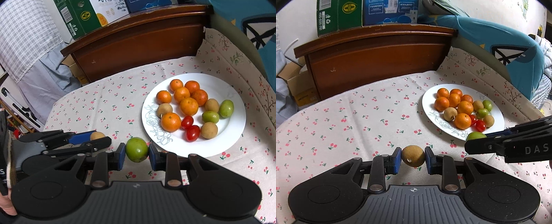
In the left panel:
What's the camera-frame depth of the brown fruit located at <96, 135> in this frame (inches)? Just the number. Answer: 8.2
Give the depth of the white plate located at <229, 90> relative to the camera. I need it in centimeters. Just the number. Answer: 21.4
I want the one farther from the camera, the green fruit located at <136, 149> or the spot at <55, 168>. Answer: green fruit located at <136, 149>
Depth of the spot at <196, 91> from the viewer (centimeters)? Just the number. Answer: 22.0
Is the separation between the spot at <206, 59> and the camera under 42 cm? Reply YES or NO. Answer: YES
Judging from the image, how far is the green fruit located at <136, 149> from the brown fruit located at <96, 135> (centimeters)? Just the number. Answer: 10.2
